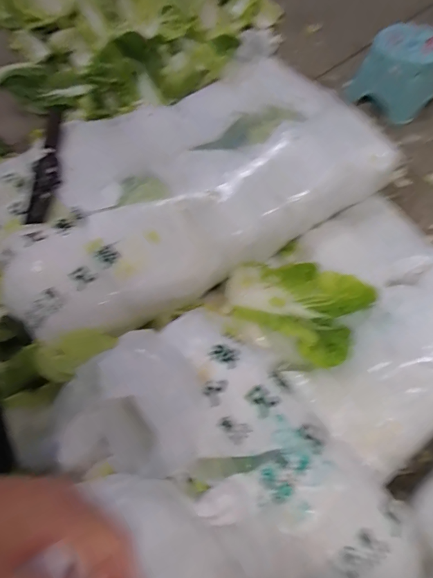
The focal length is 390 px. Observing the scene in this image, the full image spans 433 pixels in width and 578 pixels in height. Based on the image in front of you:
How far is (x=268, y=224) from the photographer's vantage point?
76.6cm

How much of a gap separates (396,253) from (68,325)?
2.157 feet

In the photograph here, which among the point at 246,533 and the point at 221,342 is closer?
the point at 246,533

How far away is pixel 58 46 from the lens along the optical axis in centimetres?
116.8

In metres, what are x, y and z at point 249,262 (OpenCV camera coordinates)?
(0.065, -0.051, 0.764)

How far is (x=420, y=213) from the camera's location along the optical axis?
3.463 ft

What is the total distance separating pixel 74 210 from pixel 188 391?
0.38 m

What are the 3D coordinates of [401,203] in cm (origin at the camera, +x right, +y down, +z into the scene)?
(51.8, -24.0, 107.6)

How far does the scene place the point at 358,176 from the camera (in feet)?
2.68

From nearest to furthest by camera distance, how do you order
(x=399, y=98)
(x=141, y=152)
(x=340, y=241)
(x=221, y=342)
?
(x=221, y=342), (x=141, y=152), (x=340, y=241), (x=399, y=98)

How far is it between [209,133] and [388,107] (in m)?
0.66

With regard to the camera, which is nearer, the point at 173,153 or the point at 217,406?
the point at 217,406

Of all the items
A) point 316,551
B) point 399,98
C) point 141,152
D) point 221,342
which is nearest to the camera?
point 316,551

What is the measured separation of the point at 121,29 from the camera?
1130 mm

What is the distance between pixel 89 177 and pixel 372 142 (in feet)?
1.87

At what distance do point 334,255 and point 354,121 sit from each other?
285mm

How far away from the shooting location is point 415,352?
2.327 feet

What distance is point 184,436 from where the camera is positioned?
0.51 m

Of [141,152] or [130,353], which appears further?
[141,152]

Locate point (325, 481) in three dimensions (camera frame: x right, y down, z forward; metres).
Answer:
(0.131, 0.231, 0.463)

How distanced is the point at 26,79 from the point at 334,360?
1.19 meters

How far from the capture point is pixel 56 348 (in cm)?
61.0

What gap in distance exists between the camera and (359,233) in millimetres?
842
